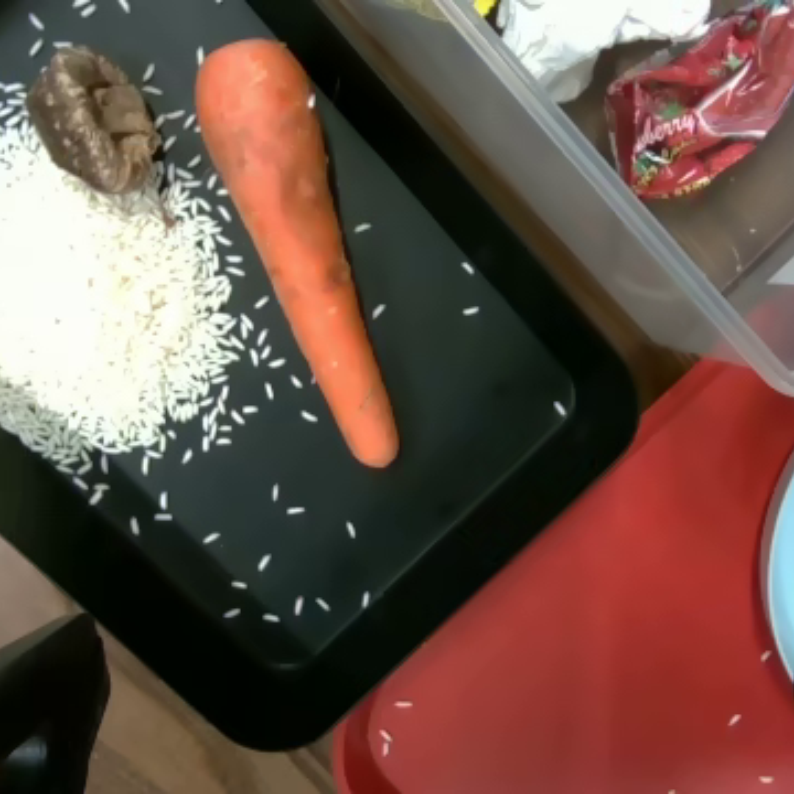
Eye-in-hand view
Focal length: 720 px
Do you need to move left to be aligned with the red tray located at (x=596, y=684)? Return a boolean. false
Should the TCP slide left or right to align with the red wrapper located at (x=693, y=106)? Pretty sure it's right.
vertical distance from gripper axis to the red wrapper located at (x=693, y=106) (end-effector frame)? Estimate: 52 millimeters up.
Sighting down the gripper, is the shallow black tray located at (x=497, y=462) within 51 millimeters of that line? Return a boolean. false
What's the left-right and up-down distance between where the gripper is pointing and the orange carrot located at (x=259, y=117)? Go 62 millimeters left and 52 millimeters up.
In the direction the gripper is pointing, how far off is the shallow black tray located at (x=497, y=462)? Still 176 millimeters.
